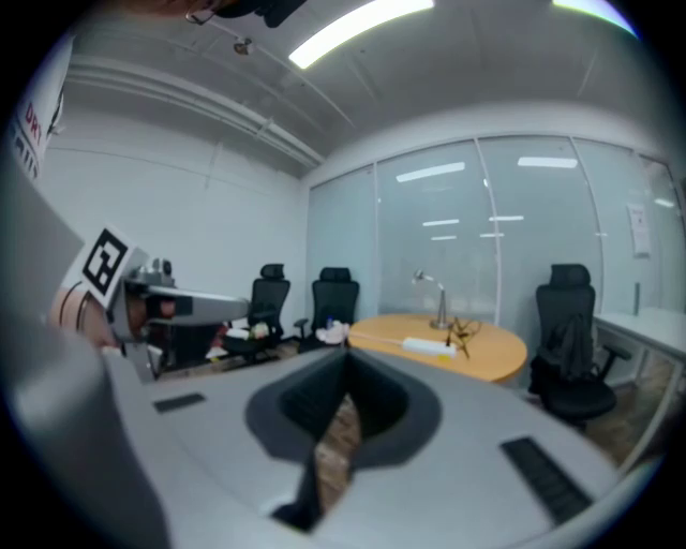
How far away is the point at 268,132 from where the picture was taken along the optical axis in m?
1.49

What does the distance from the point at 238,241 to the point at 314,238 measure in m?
0.97

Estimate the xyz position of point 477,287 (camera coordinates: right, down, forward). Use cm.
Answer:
(105.4, 14.3, 109.3)

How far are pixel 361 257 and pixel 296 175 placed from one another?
1.82 metres

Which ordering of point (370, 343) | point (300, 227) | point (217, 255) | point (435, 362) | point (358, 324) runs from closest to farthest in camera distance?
point (435, 362)
point (370, 343)
point (358, 324)
point (217, 255)
point (300, 227)

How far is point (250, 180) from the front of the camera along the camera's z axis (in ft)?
5.80

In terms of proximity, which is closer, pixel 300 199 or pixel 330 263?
pixel 330 263

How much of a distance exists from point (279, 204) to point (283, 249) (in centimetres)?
65.7

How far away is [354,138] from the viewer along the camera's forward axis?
1.83 meters

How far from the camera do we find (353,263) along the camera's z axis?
181.0 cm

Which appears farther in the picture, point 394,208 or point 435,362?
point 394,208

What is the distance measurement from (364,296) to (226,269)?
1.56m

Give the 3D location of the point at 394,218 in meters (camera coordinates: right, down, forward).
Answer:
(0.475, -0.517, 1.523)

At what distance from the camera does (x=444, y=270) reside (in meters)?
1.25

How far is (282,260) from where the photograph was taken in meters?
2.07

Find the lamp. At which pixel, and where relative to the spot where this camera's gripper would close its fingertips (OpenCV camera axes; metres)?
(442, 308), offset (0.617, 0.191, 0.827)

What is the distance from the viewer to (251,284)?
1749 millimetres

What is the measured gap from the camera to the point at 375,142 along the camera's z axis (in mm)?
1648
